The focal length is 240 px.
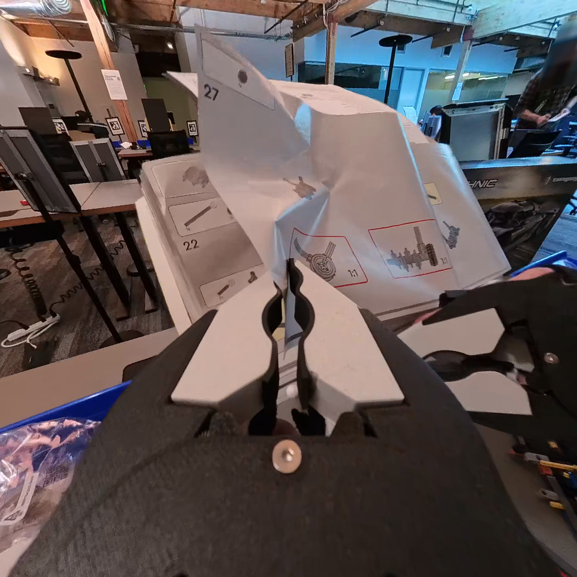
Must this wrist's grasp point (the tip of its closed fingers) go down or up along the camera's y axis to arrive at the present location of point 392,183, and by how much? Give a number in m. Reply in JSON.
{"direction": "up", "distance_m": 0.078}

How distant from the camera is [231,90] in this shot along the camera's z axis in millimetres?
121

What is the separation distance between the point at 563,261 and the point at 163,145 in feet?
12.177

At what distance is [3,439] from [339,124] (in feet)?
1.342

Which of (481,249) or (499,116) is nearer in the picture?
(481,249)

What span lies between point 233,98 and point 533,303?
0.641 feet

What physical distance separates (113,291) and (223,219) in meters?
2.217

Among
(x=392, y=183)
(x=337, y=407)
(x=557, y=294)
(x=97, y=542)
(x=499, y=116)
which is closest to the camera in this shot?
(x=97, y=542)

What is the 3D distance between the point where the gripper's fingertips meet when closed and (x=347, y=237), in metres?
0.062

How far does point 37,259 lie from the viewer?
2424 mm

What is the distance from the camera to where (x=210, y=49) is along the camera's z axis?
0.376 ft

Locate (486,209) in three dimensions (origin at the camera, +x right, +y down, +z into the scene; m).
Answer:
(0.409, -0.163, 0.501)

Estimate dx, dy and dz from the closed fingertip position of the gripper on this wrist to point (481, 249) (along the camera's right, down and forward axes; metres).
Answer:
(0.243, -0.034, 0.153)

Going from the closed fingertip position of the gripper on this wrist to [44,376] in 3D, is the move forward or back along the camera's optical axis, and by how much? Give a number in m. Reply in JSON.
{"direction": "forward", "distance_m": 0.246}

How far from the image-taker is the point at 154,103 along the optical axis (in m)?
3.344

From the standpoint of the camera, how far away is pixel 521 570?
3.8 cm

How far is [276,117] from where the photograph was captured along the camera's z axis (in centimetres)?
13.6

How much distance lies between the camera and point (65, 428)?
0.235m

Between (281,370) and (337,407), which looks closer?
(337,407)

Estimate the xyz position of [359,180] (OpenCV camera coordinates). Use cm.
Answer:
(6.0, -9.1, 20.5)

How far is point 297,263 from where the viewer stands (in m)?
0.125

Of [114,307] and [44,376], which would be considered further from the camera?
[114,307]

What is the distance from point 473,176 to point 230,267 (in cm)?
52.3

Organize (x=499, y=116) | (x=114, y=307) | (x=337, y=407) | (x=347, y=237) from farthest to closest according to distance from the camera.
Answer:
(x=114, y=307) > (x=499, y=116) > (x=347, y=237) > (x=337, y=407)

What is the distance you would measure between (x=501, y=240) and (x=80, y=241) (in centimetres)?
362.5

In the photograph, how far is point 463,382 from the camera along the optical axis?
0.499 feet

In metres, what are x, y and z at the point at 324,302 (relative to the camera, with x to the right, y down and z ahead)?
(0.015, 0.006, 0.099)
